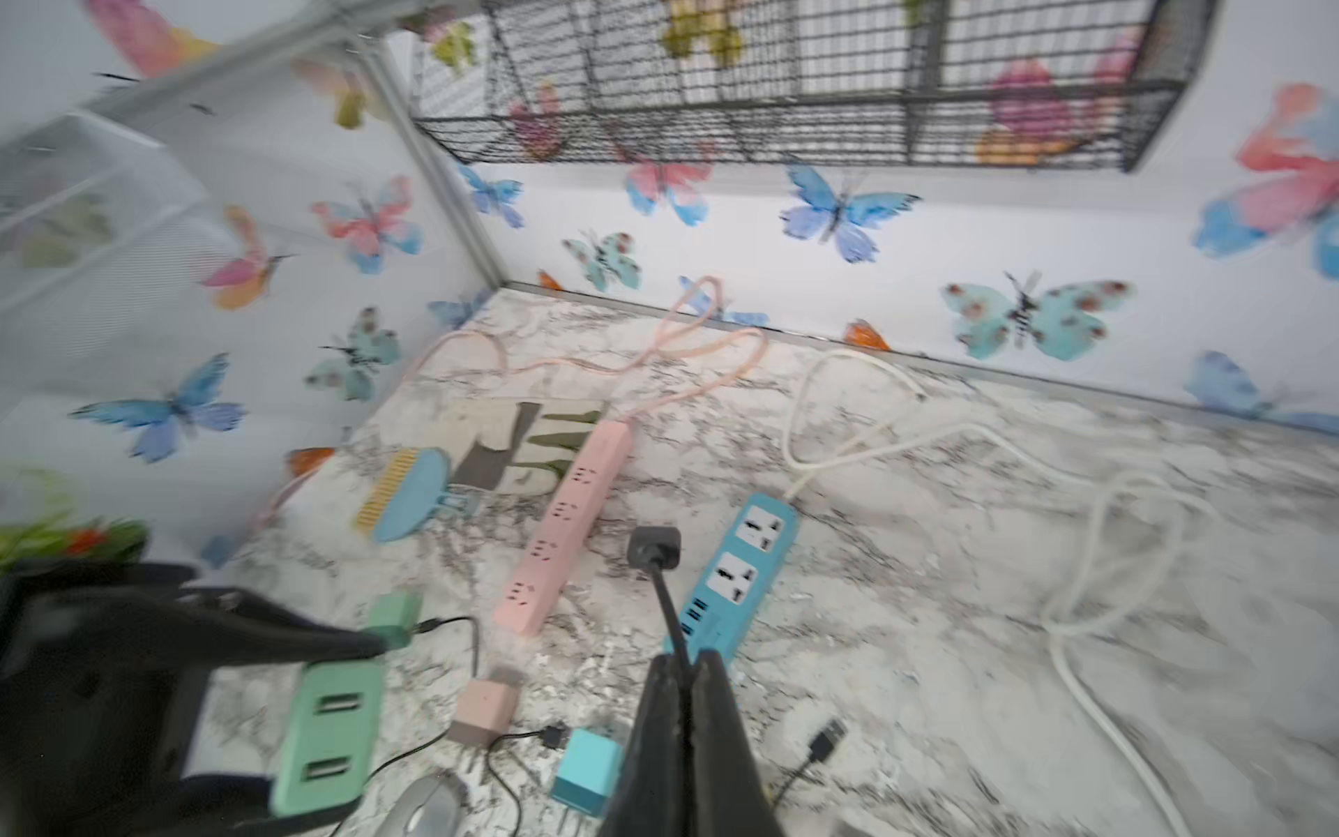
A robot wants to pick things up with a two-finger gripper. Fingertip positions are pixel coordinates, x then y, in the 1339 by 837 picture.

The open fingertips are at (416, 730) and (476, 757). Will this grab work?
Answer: No

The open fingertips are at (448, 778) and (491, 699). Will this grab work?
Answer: No

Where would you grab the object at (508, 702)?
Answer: [[469, 756], [507, 678]]

